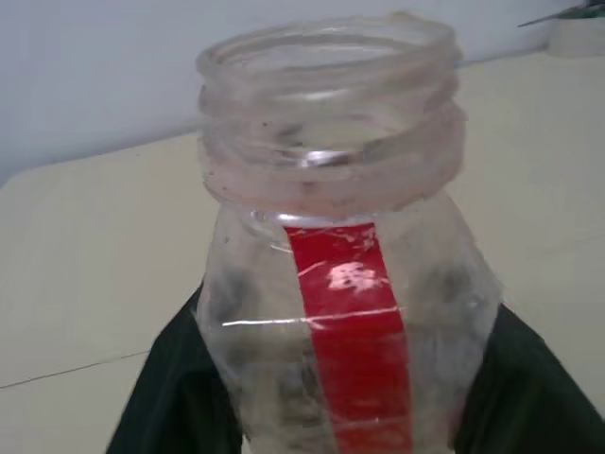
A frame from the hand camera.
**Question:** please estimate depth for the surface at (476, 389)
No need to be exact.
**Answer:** Estimated at 6 cm.

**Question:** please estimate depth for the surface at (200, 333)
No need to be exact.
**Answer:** Estimated at 7 cm.

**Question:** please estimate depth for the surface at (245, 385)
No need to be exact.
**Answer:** Estimated at 6 cm.

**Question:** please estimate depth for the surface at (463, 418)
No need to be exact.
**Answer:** Estimated at 7 cm.

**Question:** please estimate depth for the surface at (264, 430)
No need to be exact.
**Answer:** Estimated at 7 cm.

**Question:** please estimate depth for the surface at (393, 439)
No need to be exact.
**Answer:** Estimated at 7 cm.

